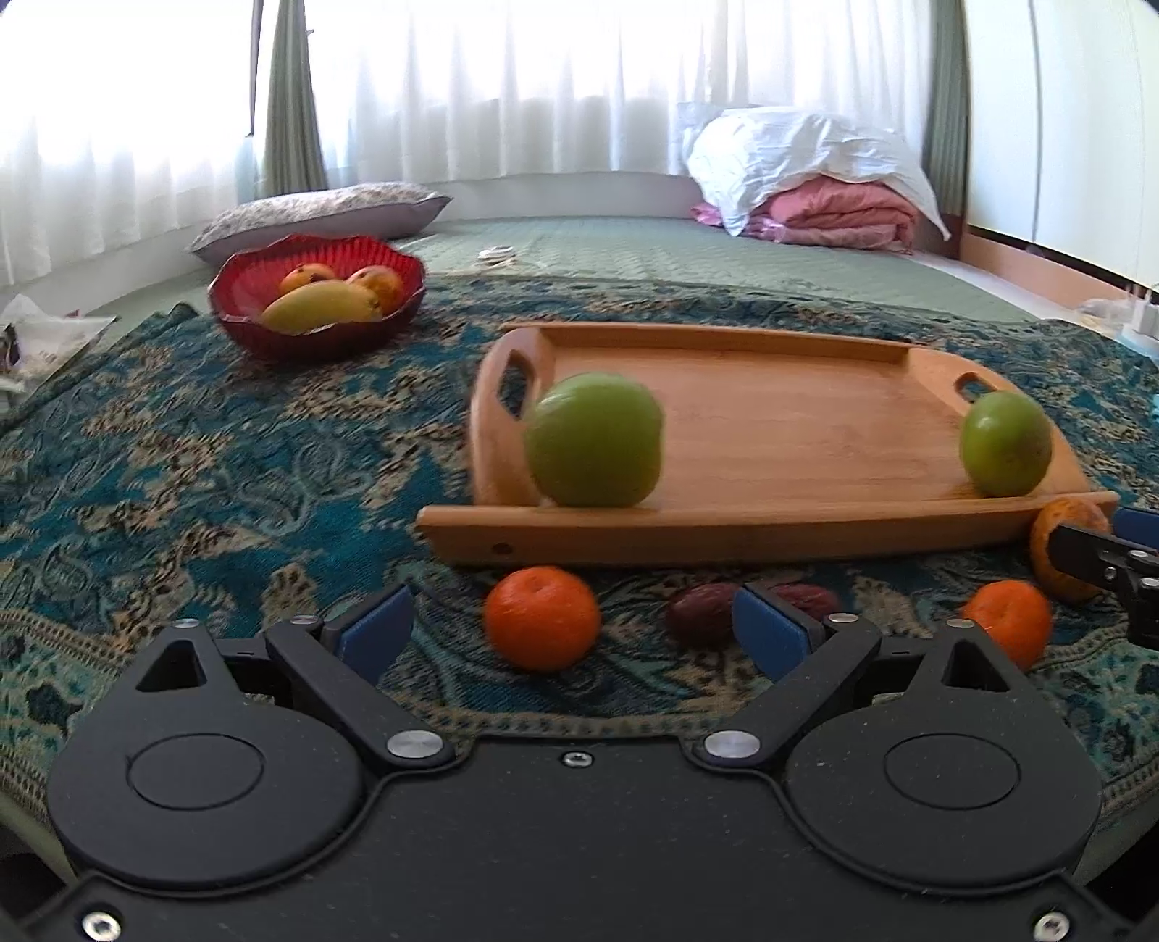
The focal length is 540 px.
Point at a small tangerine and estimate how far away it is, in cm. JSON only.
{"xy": [542, 617], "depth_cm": 15.6}
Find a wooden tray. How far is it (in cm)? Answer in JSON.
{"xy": [783, 428], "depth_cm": 30.0}
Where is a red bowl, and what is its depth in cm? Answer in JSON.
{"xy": [319, 330], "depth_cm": 39.3}
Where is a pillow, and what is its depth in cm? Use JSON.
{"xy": [319, 218], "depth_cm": 111.3}
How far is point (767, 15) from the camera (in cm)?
123.5
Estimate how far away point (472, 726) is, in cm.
14.1
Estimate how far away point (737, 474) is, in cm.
25.8
